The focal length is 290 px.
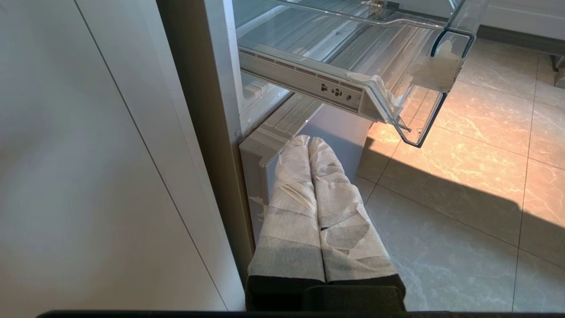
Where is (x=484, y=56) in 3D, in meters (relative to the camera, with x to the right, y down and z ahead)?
(1.566, -0.807, 2.204)

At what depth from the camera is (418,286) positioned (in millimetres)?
1078

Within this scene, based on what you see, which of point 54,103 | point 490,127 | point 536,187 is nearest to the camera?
point 54,103

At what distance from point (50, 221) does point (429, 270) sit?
1.22m

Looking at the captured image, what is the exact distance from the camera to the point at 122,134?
28.9cm

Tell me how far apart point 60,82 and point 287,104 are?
0.34 metres

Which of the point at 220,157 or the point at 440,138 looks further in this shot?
the point at 440,138

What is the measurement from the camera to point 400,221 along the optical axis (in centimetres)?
126.4

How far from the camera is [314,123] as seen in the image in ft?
1.67

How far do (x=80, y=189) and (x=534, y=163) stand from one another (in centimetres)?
192.9

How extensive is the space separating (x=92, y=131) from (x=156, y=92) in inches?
2.89

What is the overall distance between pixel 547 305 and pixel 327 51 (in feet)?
3.98

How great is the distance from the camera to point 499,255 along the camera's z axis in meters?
1.16

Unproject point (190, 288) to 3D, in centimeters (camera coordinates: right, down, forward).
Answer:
(-17.4, 24.3, 54.7)

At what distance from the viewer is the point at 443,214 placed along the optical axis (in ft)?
4.21

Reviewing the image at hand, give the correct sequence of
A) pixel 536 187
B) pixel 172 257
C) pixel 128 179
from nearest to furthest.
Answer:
pixel 128 179
pixel 172 257
pixel 536 187

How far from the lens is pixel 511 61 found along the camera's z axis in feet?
7.07

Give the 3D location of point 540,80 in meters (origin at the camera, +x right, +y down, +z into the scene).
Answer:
(1.799, -0.557, 1.984)

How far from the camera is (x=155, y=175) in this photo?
35.2 centimetres

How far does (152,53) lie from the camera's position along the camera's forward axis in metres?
0.28

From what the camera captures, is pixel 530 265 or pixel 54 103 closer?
pixel 54 103

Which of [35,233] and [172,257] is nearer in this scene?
[35,233]

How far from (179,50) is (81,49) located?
4.80 inches
